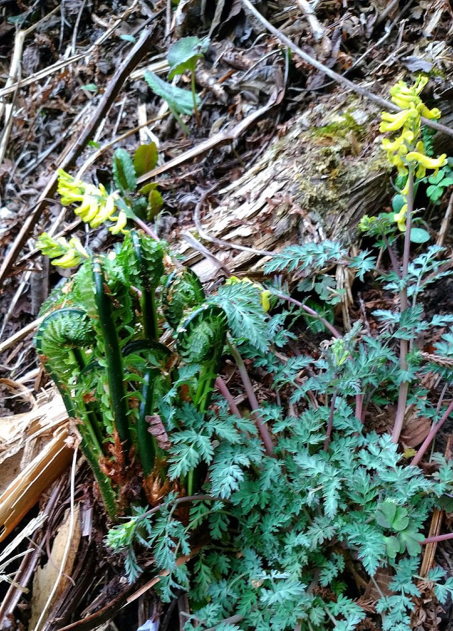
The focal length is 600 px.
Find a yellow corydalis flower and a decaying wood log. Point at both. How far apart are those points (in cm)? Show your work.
Yellow corydalis flower: at (408, 136), depth ≈ 45.6 cm
Decaying wood log: at (300, 187), depth ≈ 61.6 cm
Difference in the image plane ≈ 6.2 cm
Depth difference = 61.6 - 45.6 = 16.0 cm
Straight-line distance = sqrt(difference in the image plane^2 + depth difference^2) = sqrt(6.2^2 + 16.0^2) = 17.2 cm
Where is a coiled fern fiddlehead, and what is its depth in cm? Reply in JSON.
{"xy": [63, 372], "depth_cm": 45.0}
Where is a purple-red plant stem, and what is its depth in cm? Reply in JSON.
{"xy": [403, 307], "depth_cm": 49.6}
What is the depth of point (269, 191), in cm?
63.1
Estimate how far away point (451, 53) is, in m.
0.643
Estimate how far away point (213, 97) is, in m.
0.774
